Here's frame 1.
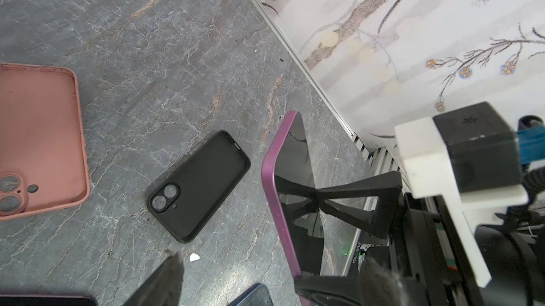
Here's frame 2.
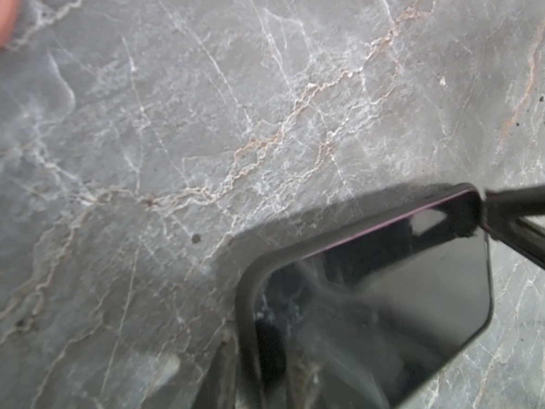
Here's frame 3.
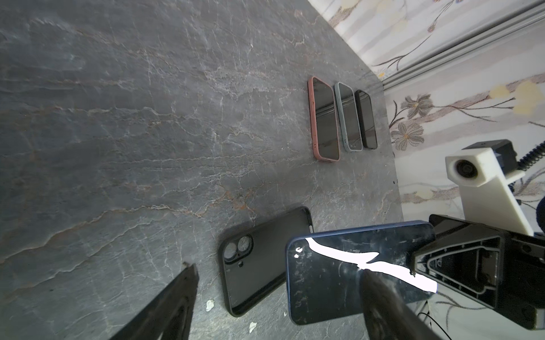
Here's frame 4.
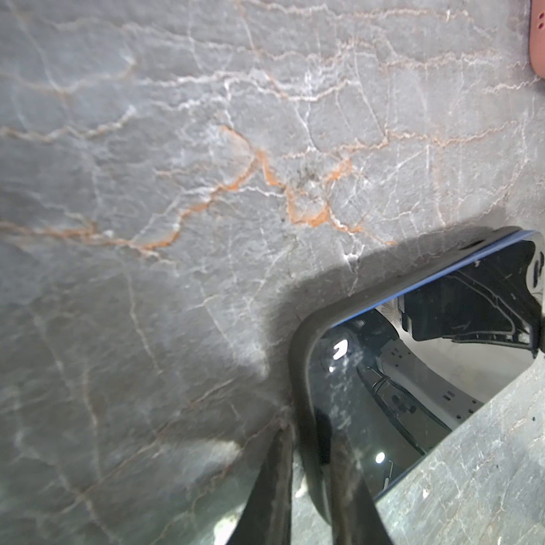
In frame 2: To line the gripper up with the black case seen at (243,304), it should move 1 cm to the left and 1 cm up.
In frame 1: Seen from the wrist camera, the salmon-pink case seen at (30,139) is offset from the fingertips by 24 cm to the left.
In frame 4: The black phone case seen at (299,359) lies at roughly 9 cm from the camera.
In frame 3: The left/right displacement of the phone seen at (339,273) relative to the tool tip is 5 cm to the right.
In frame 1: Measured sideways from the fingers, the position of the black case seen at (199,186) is 10 cm to the left.
